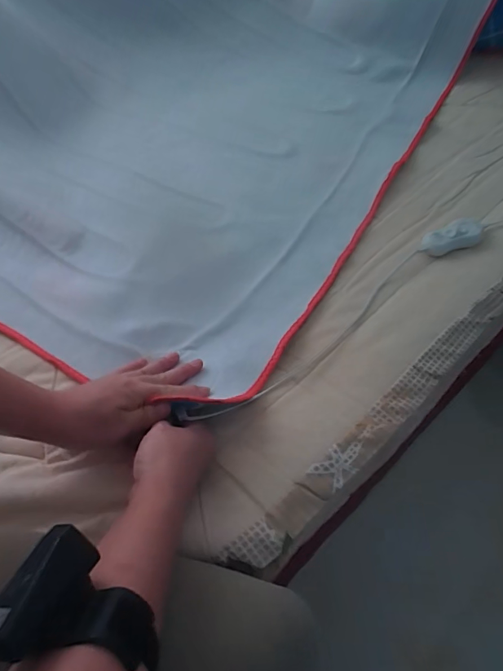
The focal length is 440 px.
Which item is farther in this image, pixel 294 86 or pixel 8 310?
pixel 294 86

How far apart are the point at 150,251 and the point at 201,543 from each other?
0.398 metres

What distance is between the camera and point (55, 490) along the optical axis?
43.7 centimetres

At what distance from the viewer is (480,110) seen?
850 mm

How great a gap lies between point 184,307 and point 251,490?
25.2 cm

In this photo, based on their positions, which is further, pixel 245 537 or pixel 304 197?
pixel 304 197

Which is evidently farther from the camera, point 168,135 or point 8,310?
point 168,135

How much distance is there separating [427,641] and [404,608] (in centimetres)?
5.9

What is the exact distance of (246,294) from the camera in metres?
0.590

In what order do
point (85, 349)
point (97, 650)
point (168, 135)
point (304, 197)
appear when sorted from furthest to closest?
point (168, 135), point (304, 197), point (85, 349), point (97, 650)

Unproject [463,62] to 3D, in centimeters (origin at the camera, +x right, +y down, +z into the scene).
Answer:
(42.9, -55.0, 89.5)

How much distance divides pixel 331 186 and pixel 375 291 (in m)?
0.213

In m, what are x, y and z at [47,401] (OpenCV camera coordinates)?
(-0.185, 0.060, 0.402)

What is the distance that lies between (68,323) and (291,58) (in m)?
0.735

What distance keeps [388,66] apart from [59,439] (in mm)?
942

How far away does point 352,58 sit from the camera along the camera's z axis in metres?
0.905

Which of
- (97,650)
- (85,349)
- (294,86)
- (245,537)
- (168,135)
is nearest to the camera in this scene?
(97,650)

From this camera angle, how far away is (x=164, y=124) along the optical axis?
0.802 meters

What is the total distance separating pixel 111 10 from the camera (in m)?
0.915

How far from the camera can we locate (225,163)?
742mm

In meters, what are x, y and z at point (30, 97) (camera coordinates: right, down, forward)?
(-0.384, -0.414, 0.771)

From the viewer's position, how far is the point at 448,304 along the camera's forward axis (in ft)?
1.811

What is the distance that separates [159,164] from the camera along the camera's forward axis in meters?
0.737
